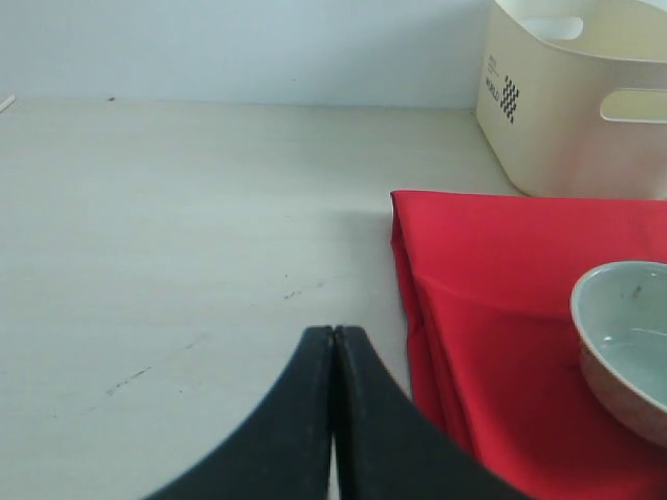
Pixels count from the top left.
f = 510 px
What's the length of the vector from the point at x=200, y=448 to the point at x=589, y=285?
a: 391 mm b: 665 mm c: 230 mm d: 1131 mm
c: 230 mm
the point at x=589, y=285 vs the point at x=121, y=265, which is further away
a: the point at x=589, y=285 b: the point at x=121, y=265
b: the point at x=121, y=265
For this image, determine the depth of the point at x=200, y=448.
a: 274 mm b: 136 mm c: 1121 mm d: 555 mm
a: 274 mm
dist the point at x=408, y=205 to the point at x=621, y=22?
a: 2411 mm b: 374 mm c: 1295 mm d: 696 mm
b: 374 mm
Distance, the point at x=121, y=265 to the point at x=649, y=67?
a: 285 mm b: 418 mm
b: 418 mm
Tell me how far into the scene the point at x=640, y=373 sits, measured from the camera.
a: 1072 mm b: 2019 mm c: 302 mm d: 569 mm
c: 302 mm
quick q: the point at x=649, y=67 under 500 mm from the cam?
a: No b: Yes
b: Yes
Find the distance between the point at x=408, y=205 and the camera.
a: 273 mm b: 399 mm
b: 399 mm
